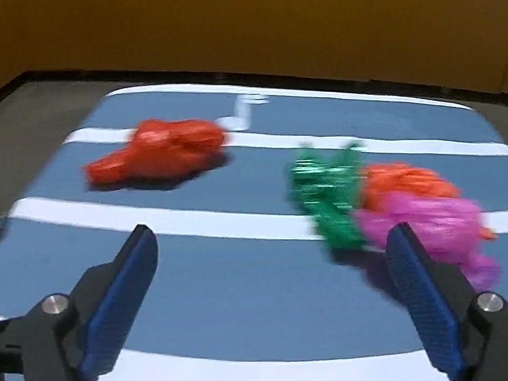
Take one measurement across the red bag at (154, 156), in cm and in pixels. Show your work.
Physical size: about 5.4 cm
Edge pixels: (152, 119), (156, 179)
Apparent size = sqrt((156 - 152)^2 + (179 - 119)^2) = 60 px
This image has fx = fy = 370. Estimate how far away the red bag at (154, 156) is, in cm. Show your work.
Distance from the camera = focal length * physical size / apparent size = 370 * 5.4 / 60 = 33.3 cm
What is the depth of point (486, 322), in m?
0.06
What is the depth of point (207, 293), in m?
0.22
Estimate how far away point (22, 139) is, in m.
1.27
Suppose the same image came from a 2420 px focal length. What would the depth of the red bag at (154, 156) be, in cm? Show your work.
Distance from the camera = focal length * physical size / apparent size = 2420 * 5.4 / 60 = 217.8 cm
